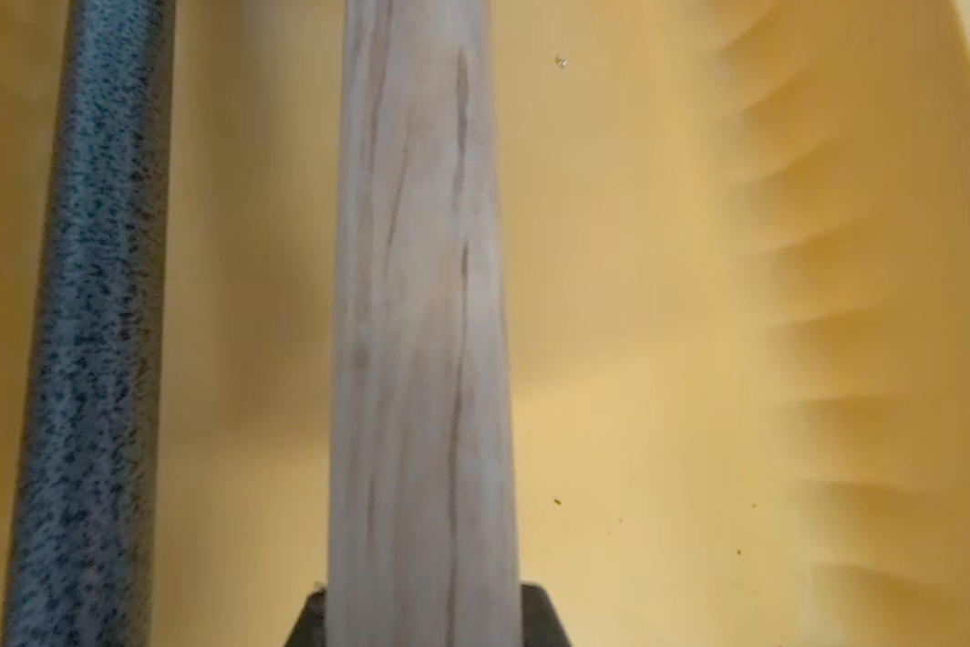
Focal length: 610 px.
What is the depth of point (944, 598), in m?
0.155
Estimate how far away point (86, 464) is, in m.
0.101
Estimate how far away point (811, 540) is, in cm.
18.5
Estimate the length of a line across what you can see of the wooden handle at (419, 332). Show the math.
Physical size ≈ 2.3 cm
Endpoints: (334, 332), (504, 332)
Apparent size = 504 − 334 = 170 px
